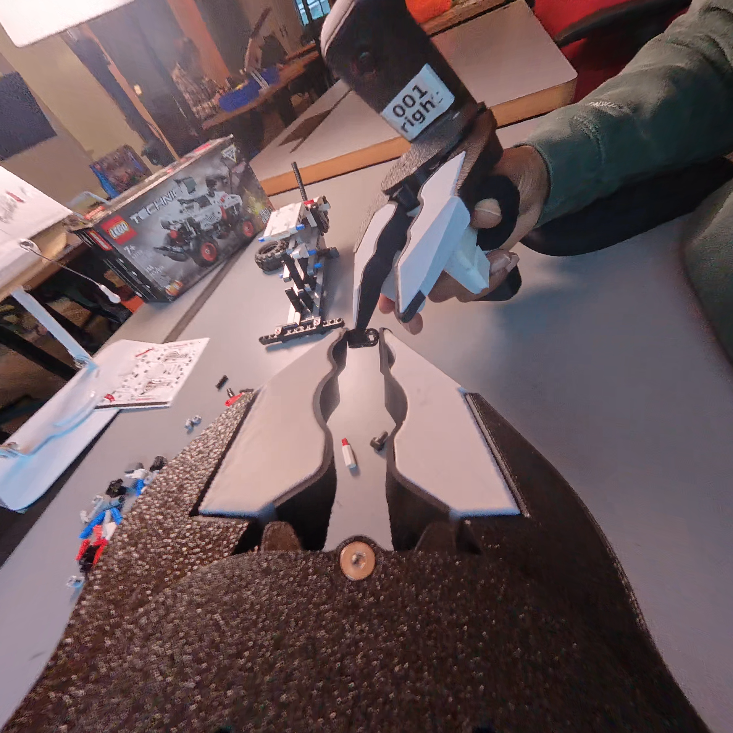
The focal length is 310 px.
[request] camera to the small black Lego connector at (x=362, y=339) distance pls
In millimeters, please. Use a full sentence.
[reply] Seen from the camera, the small black Lego connector at (x=362, y=339) lies at a depth of 155 mm.
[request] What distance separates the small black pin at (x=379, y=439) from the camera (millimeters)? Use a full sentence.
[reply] Judging by eye, the small black pin at (x=379, y=439) is 226 mm from the camera.
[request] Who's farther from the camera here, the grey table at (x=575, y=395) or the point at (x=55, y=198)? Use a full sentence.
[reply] Between the grey table at (x=575, y=395) and the point at (x=55, y=198), the greater distance from the camera belongs to the point at (x=55, y=198).
